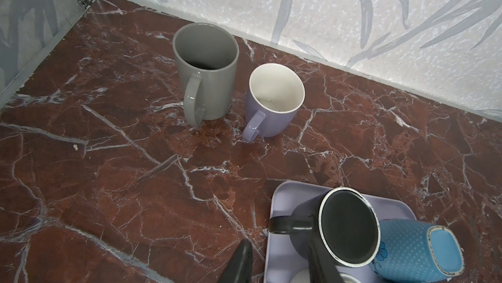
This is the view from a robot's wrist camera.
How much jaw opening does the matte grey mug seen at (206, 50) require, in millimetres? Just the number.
74
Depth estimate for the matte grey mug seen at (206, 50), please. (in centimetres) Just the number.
30.1
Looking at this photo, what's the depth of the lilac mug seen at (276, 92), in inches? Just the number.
14.1
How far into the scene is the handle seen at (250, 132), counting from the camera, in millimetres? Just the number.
282
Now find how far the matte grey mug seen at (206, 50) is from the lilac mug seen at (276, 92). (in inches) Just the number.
5.0
